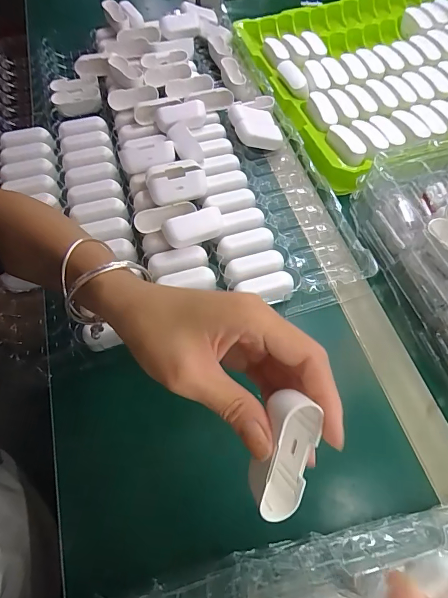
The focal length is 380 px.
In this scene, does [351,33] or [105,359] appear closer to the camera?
[105,359]

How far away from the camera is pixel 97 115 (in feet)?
1.691

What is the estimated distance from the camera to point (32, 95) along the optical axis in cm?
58.1

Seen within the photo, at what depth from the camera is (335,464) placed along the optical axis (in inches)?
13.65

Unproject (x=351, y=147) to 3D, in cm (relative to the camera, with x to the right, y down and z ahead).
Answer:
(15.9, -18.7, 47.0)

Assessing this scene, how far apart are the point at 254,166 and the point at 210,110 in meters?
0.111

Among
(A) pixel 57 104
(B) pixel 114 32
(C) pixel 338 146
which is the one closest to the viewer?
(C) pixel 338 146

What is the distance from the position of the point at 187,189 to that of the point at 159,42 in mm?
301

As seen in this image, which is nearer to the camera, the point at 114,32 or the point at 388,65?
the point at 388,65

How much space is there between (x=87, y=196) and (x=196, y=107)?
0.589 feet

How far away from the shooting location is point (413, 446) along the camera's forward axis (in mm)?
318

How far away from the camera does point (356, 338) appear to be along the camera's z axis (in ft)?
1.253

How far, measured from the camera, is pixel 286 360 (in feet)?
0.636

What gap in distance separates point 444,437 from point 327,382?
0.211m

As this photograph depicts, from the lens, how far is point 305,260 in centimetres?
41.7

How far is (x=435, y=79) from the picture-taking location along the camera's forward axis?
0.537 meters

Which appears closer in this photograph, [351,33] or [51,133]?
[51,133]

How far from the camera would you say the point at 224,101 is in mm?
515

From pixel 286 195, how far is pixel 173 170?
0.467 feet

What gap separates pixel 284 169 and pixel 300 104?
11.2cm

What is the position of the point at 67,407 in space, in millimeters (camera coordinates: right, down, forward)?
(-158, 110, 378)

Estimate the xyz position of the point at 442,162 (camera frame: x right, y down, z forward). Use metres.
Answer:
(0.238, -0.148, 0.411)

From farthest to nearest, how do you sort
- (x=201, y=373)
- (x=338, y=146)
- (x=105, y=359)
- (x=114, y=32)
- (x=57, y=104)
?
(x=114, y=32), (x=57, y=104), (x=338, y=146), (x=105, y=359), (x=201, y=373)
